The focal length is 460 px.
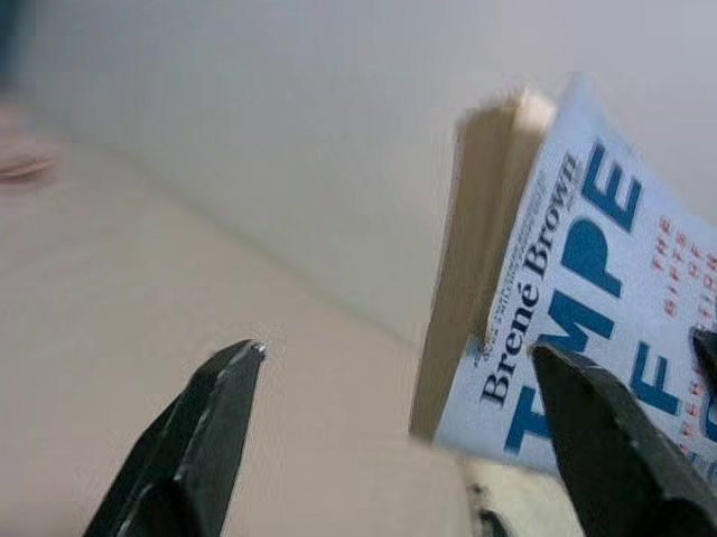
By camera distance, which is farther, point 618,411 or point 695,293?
point 695,293

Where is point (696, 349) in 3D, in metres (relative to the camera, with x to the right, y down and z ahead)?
(0.163, 0.040, 0.220)

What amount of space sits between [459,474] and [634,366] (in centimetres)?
65.1

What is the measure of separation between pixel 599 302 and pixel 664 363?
63 mm

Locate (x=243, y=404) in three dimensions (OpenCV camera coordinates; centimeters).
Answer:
(-2.6, 3.0, 10.0)

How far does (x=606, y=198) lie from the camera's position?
17.4 centimetres

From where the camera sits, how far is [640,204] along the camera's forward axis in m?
0.192

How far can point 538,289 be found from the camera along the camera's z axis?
152 mm

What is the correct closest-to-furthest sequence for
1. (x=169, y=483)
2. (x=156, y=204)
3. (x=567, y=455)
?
(x=169, y=483), (x=567, y=455), (x=156, y=204)

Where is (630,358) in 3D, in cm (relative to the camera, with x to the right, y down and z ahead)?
(11.3, 3.9, 19.0)

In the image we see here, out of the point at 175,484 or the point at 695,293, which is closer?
the point at 175,484

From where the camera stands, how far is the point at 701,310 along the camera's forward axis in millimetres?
224

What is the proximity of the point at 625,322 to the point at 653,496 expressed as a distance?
0.139 meters

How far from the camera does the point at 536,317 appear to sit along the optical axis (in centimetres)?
15.1

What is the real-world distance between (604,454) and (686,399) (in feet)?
0.583

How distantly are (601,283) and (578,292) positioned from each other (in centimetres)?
1.7

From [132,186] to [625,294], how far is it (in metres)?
1.063

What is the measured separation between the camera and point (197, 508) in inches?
2.78

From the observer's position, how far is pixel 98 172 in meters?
0.994

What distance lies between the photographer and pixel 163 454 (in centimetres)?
7.0

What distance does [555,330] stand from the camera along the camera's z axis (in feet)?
0.516

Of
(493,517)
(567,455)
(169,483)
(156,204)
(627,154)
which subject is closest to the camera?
(169,483)
